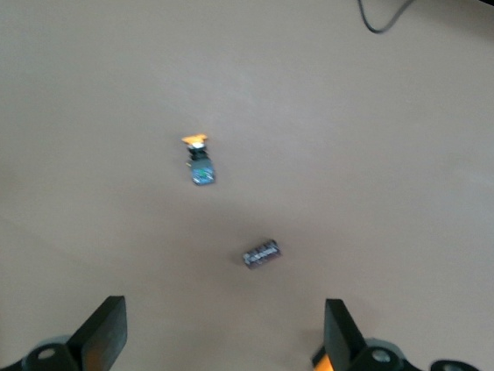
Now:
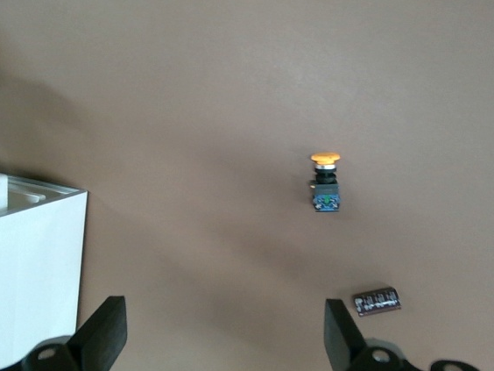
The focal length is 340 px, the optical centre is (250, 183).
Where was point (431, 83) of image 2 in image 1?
[266, 69]
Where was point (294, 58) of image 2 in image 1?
[156, 62]
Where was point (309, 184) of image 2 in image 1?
[186, 163]
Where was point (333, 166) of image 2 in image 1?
[202, 144]
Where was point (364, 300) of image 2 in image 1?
[250, 253]
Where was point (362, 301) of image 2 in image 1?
[249, 255]
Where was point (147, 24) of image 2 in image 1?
[21, 46]
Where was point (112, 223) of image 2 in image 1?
[14, 233]
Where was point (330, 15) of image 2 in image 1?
[178, 25]
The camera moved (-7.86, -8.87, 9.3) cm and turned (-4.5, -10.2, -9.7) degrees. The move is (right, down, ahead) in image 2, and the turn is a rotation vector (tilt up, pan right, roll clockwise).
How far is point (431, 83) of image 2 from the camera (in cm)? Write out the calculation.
In image 1: (266, 69)
Lens distortion: small
Without the rotation = (266, 69) rotated by (4.5, 10.2, 9.7) degrees = (352, 44)
Shift in x = 352 - 431 = -79 px
Pixels from centre = 352 - 250 = 102 px
Depth = (focal length × move right - pixels from centre × move ahead) / shift = (340 × (-7.86) - 102 × 9.3) / (-79) = (-2672.4 - 948.6) / (-79) = -3621 / (-79) = 45.8 cm
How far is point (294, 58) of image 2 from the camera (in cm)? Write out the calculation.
In image 1: (156, 62)
Lens distortion: small
Without the rotation = (156, 62) rotated by (4.5, 10.2, 9.7) degrees = (240, 26)
Shift in x = 240 - 294 = -54 px
Pixels from centre = 240 - 250 = -10 px
Depth = (focal length × move right - pixels from centre × move ahead) / shift = (340 × (-7.86) - (-10) × 9.3) / (-54) = (-2672.4 - (-93)) / (-54) = -2579.4 / (-54) = 47.8 cm
